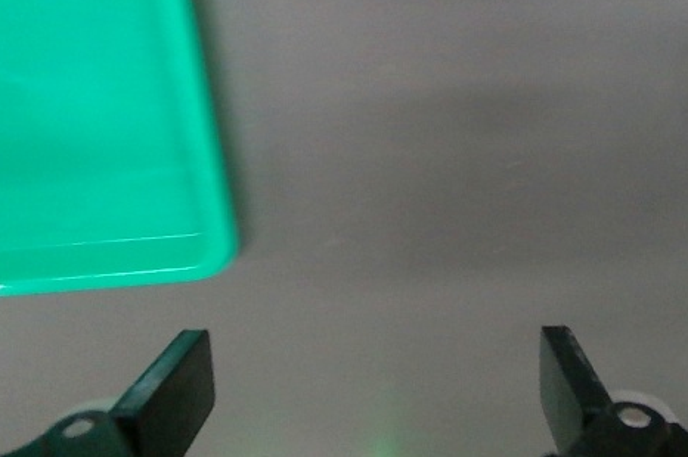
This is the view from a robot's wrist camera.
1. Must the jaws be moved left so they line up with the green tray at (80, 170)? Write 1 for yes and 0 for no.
1
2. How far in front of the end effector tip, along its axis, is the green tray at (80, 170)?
Roughly 27 cm
